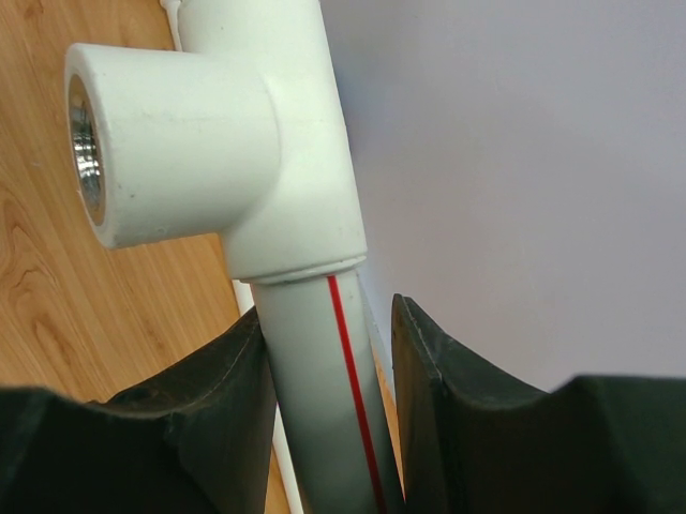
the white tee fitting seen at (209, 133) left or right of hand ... left
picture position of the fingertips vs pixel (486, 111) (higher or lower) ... lower
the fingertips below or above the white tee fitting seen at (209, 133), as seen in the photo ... below
